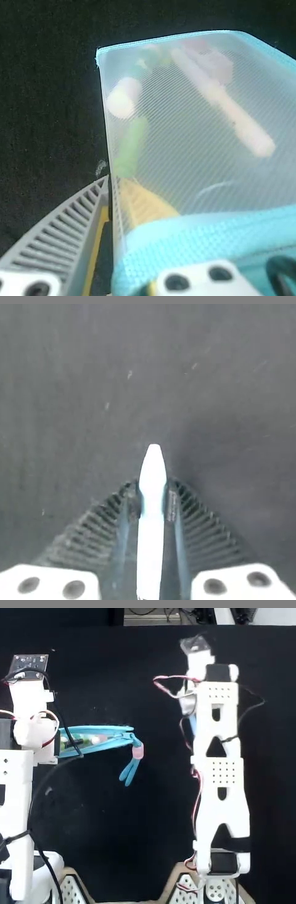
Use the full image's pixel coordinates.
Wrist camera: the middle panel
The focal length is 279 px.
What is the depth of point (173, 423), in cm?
13.8
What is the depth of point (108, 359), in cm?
12.9
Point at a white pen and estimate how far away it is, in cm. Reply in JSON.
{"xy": [152, 465], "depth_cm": 12.4}
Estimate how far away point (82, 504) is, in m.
0.152
